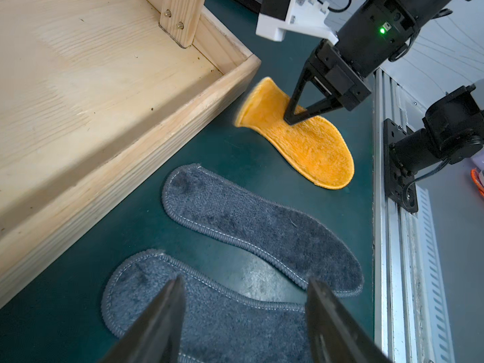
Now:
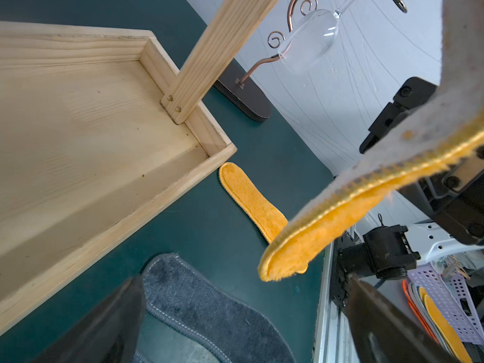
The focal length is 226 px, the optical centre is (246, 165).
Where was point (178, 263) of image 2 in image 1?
[202, 173]
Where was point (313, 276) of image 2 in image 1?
[363, 176]
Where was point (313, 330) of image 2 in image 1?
[371, 227]
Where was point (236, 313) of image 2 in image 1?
[279, 216]
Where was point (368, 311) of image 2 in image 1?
on the gripper
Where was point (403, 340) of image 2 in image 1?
on the gripper
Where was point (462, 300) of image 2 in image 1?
out of view
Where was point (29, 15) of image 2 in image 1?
out of view
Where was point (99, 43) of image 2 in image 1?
out of view
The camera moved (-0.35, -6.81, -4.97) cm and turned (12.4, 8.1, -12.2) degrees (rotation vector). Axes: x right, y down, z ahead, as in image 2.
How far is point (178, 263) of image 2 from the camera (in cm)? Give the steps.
In image 1: (202, 173)
Lens distortion: small, but non-square pixels can throw off triangulation
Estimated depth: about 27.8 cm
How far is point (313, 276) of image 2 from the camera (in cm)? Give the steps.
In image 1: (363, 176)
Lens distortion: small, but non-square pixels can throw off triangulation
Estimated depth: about 44.3 cm
